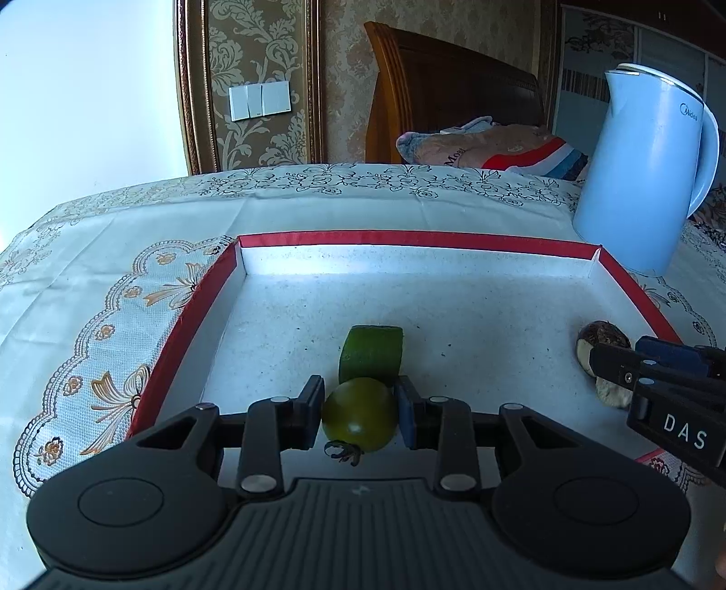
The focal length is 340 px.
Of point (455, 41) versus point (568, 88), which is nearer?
point (455, 41)

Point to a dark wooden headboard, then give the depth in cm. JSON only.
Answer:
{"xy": [454, 90], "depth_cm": 118.5}

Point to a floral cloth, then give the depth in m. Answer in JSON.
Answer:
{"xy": [114, 272], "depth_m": 0.270}

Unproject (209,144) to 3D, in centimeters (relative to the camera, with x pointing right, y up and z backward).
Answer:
(-35.8, 37.8, -70.0)

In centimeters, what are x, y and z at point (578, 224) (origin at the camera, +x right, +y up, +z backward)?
(27.2, 9.5, -35.0)

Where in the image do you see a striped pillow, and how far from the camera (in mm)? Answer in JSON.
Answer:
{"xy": [494, 147], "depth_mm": 1054}

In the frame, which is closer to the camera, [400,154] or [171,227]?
[171,227]

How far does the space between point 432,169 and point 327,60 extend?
67.0 cm

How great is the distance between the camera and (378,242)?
252 mm

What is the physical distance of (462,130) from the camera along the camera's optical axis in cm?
121.6

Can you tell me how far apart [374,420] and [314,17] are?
1020mm

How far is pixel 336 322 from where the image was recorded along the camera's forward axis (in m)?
0.221

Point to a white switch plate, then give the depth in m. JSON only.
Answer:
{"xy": [259, 101], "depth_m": 0.734}

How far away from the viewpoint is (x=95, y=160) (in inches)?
22.21

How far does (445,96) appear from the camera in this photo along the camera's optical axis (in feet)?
3.767

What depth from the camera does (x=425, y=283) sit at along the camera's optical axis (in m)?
0.252

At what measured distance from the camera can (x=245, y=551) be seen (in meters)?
0.041

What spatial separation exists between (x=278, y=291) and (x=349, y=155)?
0.994 metres

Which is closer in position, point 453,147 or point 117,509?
point 117,509

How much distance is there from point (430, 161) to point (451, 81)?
0.554 meters

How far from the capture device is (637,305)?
0.671 feet
